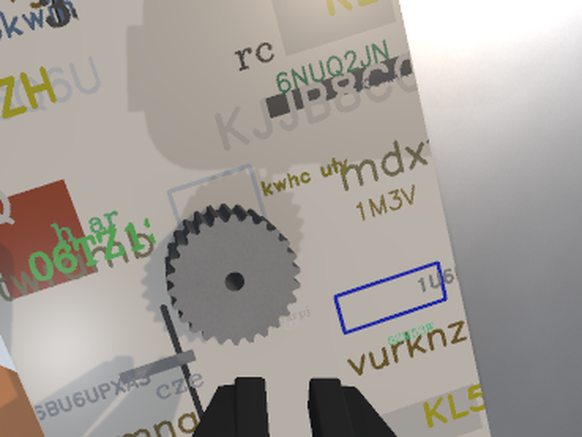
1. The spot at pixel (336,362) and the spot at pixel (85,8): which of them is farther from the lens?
The spot at pixel (336,362)
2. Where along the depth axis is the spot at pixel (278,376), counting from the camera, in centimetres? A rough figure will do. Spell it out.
Twenty centimetres
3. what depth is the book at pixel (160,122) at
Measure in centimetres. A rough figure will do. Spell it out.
Eighteen centimetres
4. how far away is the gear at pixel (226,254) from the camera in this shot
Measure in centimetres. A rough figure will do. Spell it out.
Seventeen centimetres
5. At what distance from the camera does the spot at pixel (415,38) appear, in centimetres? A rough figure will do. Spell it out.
Twenty-two centimetres
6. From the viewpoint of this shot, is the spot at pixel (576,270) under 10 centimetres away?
No
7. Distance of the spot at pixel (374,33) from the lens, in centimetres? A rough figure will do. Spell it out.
Nineteen centimetres
